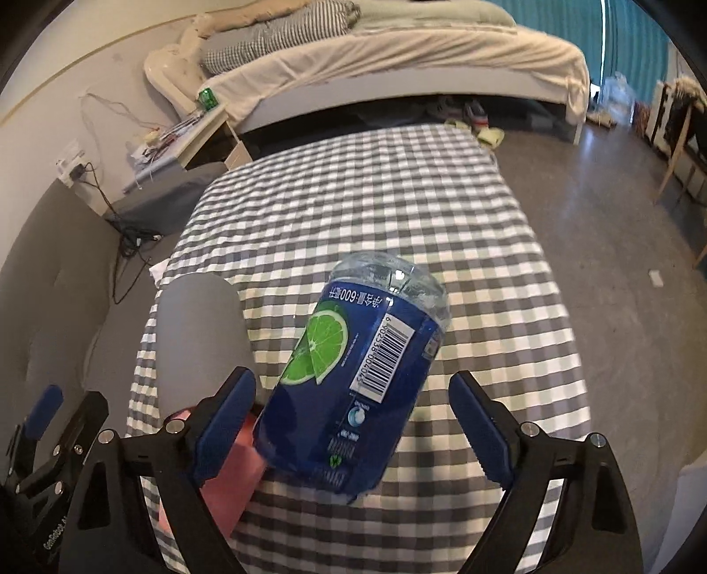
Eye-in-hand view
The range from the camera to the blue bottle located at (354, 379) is 4.1 inches.
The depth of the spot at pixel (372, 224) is 9.1 inches.
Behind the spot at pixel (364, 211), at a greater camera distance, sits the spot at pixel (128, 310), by 13.4 inches.
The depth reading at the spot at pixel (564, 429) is 4.6 inches.
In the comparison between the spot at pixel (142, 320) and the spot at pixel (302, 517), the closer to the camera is the spot at pixel (302, 517).
